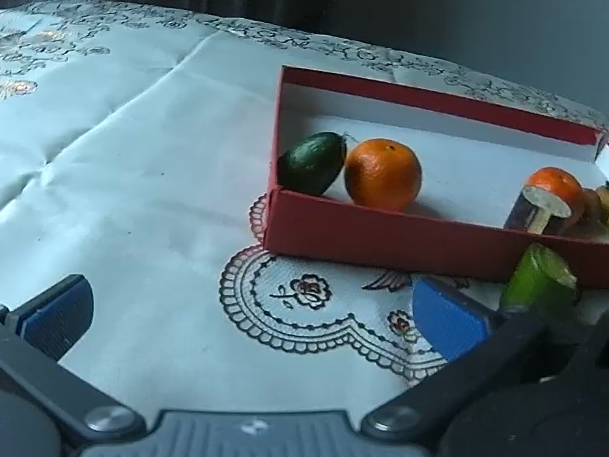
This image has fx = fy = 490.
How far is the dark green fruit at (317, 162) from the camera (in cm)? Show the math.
Physical size ≈ 3.1 cm
Edge pixels: (283, 154), (341, 168)
Apparent size = √((341 − 283)² + (168 − 154)²) = 60 px
Depth = focal length × physical size / apparent size = 490 × 3.1 / 60 = 25.3 cm
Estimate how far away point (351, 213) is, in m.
0.208
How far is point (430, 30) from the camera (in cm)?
115.9
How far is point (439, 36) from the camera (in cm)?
114.9
